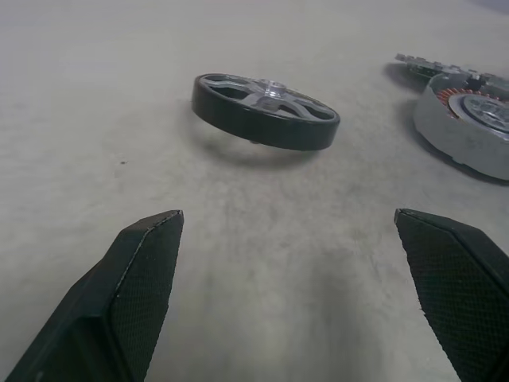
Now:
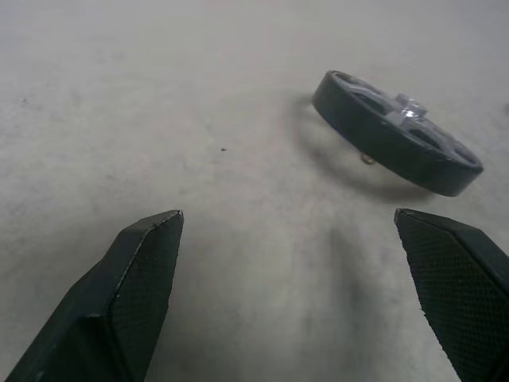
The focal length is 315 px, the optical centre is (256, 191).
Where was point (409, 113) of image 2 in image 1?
[272, 93]
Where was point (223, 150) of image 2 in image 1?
[123, 163]
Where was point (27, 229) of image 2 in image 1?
out of view
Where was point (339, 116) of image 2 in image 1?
[207, 110]
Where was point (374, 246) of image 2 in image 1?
[265, 207]
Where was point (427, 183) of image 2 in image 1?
[289, 145]
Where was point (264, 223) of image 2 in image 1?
hidden
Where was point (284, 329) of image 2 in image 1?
[189, 288]
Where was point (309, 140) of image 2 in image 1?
[202, 136]
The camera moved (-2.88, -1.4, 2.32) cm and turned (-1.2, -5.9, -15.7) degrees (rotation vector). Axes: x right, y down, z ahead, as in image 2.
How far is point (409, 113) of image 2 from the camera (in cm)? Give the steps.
Match in image 1: (272, 93)
Lens distortion: small
With the camera's turn undone = (272, 93) rotated by (1.2, 5.9, 15.7) degrees = (332, 97)
Disparity in x = 332 - 409 = -77 px
Pixels from centre = 332 - 256 = 76 px
Depth = (focal length × move right - pixels from centre × move ahead) / disparity = (315 × (-2.88) - 76 × 2.32) / (-77) = (-907.2 - 176.32) / (-77) = -1083.52 / (-77) = 14.1 cm
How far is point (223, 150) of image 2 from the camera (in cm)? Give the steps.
Match in image 1: (123, 163)
Lens distortion: small
With the camera's turn undone = (123, 163) rotated by (1.2, 5.9, 15.7) degrees = (172, 128)
Disparity in x = 172 - 223 = -51 px
Pixels from centre = 172 - 256 = -84 px
Depth = (focal length × move right - pixels from centre × move ahead) / disparity = (315 × (-2.88) - (-84) × 2.32) / (-51) = (-907.2 - (-194.88)) / (-51) = -712.32 / (-51) = 14.0 cm
